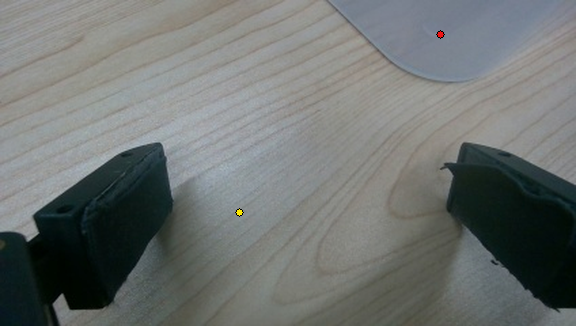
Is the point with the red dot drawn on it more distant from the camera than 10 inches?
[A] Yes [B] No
B
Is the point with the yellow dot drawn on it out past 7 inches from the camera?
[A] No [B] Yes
A
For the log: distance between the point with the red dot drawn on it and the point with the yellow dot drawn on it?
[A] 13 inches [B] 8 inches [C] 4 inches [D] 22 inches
C
